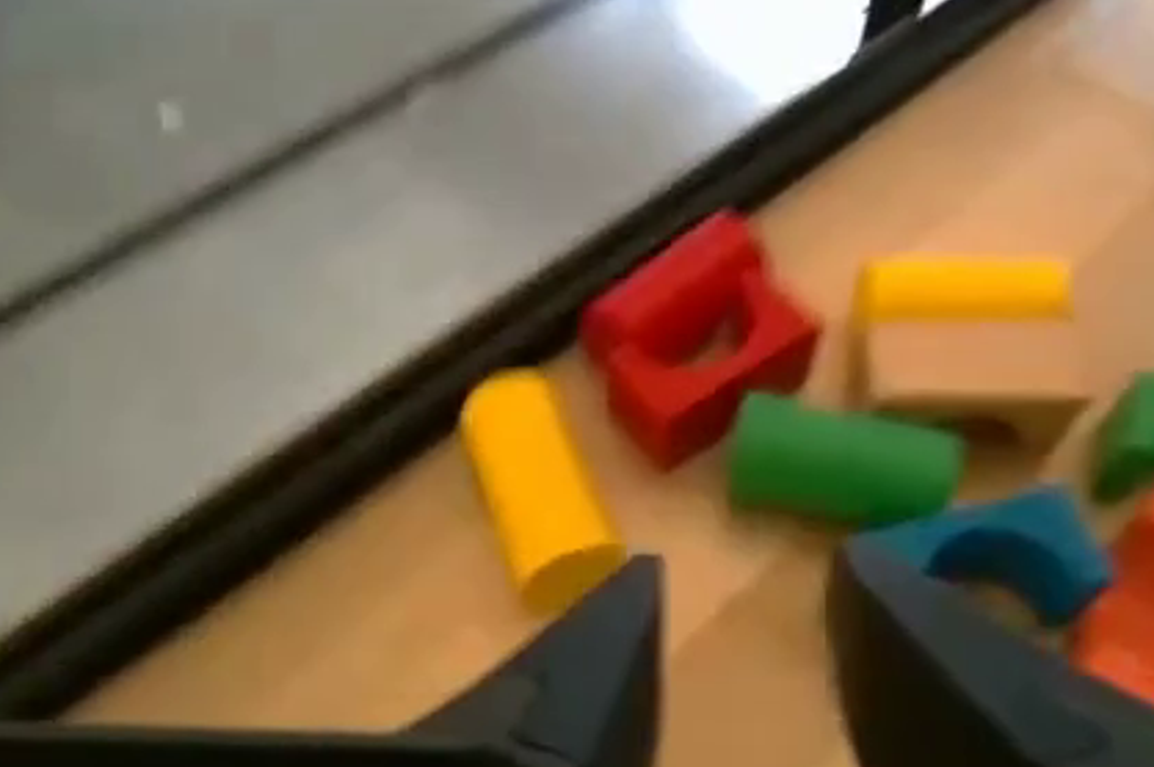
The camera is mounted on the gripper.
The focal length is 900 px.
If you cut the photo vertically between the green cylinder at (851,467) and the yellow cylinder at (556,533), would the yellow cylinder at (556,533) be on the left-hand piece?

yes

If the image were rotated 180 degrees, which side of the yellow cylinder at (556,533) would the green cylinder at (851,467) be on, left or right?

left

